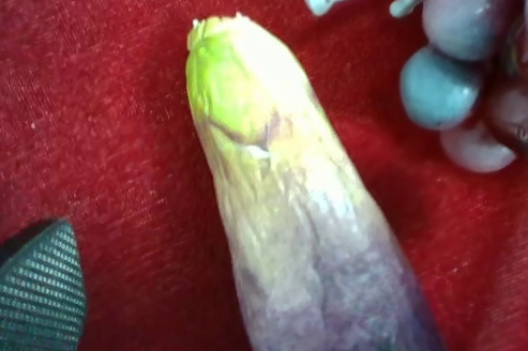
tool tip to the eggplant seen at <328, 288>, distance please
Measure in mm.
8
